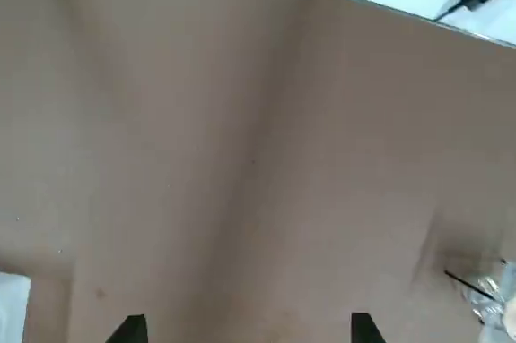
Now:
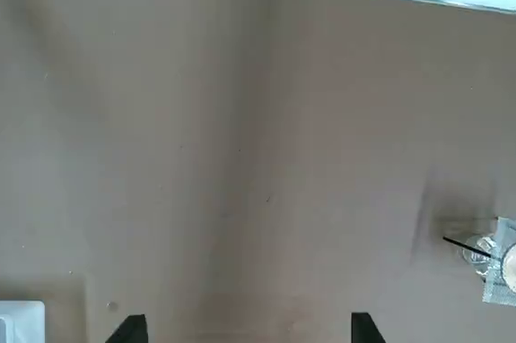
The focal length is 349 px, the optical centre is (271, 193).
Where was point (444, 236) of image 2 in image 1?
[446, 271]
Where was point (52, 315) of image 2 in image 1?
[35, 294]
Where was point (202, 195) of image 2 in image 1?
[207, 194]
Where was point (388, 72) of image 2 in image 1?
[413, 97]
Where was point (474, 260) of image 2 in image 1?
[474, 299]
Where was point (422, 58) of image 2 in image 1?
[449, 89]
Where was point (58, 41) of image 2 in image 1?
[86, 18]
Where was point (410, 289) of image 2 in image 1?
[404, 320]
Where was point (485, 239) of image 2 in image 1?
[487, 280]
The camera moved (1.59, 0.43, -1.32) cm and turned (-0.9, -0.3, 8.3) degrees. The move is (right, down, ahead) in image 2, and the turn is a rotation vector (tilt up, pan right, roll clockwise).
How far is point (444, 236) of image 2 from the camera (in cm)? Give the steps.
In image 1: (446, 271)
Lens distortion: small
Corrected for the turn = (446, 271) rotated by (0.9, 0.3, -8.3) degrees = (457, 239)
Shift in x = 457 - 444 = 13 px
Pixels from centre = 457 - 271 = 186 px
Depth = (focal length * move right - pixels from centre * move ahead) / shift = (349 * 1.59 - 186 * (-1.32)) / 13 = (554.91 - (-245.52)) / 13 = 800.43 / 13 = 61.6 cm
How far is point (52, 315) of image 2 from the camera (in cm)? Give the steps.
In image 1: (35, 294)
Lens distortion: small
Corrected for the turn = (35, 294) rotated by (0.9, 0.3, -8.3) degrees = (55, 320)
Shift in y = 320 - 315 = 5 px, too small to triangulate
Depth by eye ~ 63.8 cm
